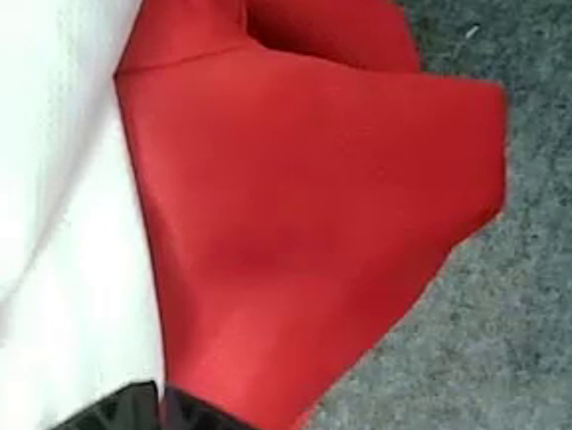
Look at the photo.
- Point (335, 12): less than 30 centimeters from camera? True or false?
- true
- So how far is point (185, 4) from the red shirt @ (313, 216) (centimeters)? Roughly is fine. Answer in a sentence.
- The distance of point (185, 4) from the red shirt @ (313, 216) is about 4 centimeters.
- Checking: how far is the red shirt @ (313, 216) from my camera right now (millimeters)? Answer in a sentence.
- The estimated depth of the red shirt @ (313, 216) from the camera is 148 millimeters.
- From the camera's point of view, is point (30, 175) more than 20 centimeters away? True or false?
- false
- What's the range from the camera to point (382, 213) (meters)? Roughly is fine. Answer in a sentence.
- Measured from the camera, point (382, 213) is 0.15 meters away.
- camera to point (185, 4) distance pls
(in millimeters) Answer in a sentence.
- The range from the camera to point (185, 4) is 152 millimeters.
